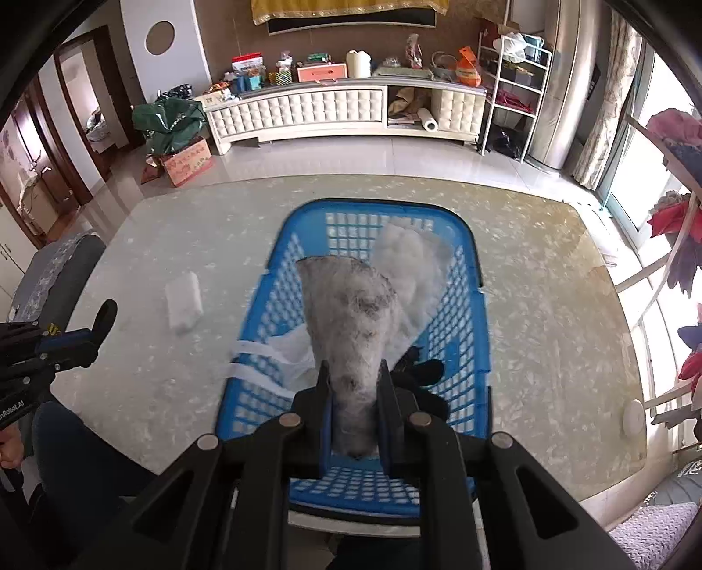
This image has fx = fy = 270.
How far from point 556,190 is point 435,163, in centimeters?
The distance is about 78.7 cm.
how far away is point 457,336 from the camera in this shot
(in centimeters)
Somewhere near 20.4 cm.
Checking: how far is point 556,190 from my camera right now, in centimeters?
Roughly 116.2 cm.
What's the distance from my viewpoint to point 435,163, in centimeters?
It's 123.7 cm away.
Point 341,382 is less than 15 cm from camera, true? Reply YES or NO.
YES
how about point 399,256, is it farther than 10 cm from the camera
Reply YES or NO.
YES
